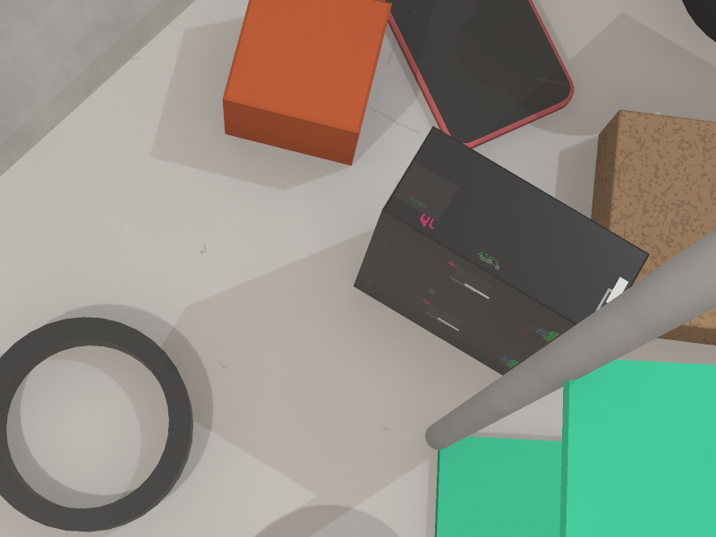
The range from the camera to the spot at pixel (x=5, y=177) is 746mm.
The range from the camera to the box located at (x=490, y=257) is 576mm.
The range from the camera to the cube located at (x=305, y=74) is 699mm.
